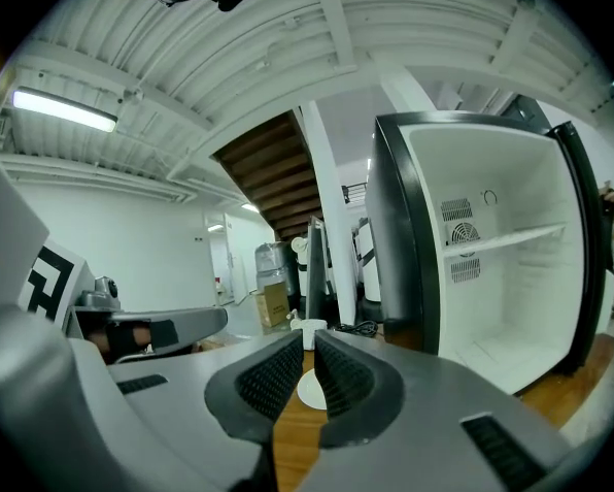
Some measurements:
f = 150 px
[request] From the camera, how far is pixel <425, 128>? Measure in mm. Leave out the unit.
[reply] 182
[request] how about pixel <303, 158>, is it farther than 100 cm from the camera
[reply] Yes.
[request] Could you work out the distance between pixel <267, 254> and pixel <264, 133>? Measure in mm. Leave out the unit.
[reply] 2275
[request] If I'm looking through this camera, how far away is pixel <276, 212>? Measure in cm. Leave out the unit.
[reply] 394.3
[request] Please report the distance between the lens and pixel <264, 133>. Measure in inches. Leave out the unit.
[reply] 91.7
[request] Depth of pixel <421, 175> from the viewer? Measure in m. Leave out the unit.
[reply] 0.207
